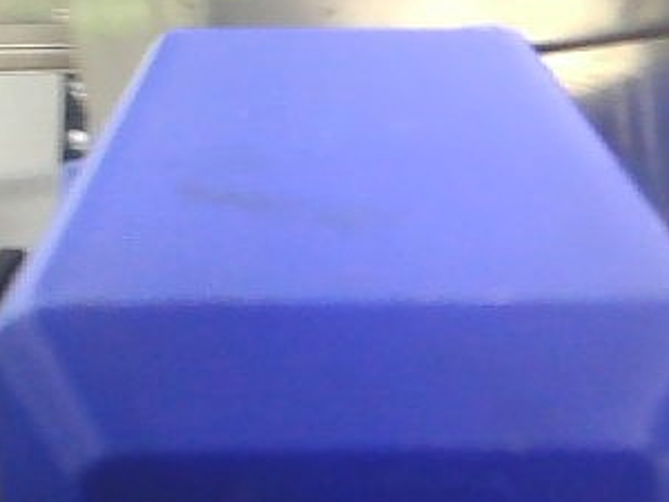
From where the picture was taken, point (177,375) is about 67 mm away.
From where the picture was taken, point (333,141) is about 94 mm away.
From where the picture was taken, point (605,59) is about 638 mm away.
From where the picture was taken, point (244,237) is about 76 mm away.
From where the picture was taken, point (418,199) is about 82 mm away.
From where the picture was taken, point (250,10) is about 592 mm away.
